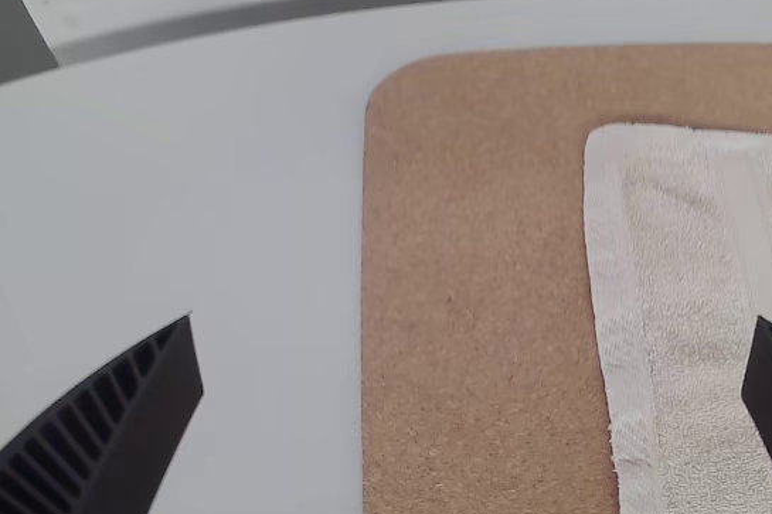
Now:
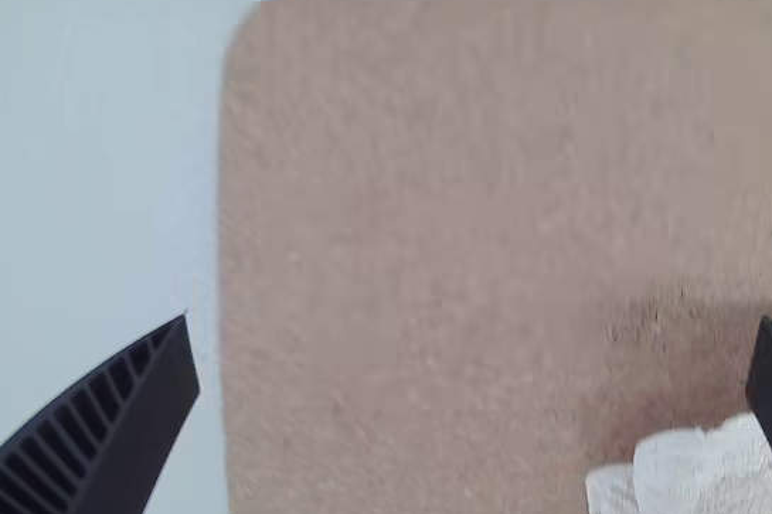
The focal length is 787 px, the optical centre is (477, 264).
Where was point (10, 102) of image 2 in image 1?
[211, 140]
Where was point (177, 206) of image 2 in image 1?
[351, 200]
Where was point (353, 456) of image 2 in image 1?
[481, 352]
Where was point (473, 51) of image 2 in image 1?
[546, 103]
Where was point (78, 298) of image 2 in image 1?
[271, 263]
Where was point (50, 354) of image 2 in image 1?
[243, 303]
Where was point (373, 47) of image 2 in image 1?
[482, 103]
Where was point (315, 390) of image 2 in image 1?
[453, 309]
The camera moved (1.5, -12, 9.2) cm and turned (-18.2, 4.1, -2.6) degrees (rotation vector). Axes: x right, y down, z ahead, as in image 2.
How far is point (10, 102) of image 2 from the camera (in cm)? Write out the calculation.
In image 1: (211, 140)
Lens distortion: too large to triangulate
Estimated depth ≈ 22.5 cm
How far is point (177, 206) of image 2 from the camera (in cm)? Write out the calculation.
In image 1: (351, 200)
Lens distortion: too large to triangulate
Estimated depth ≈ 22.3 cm
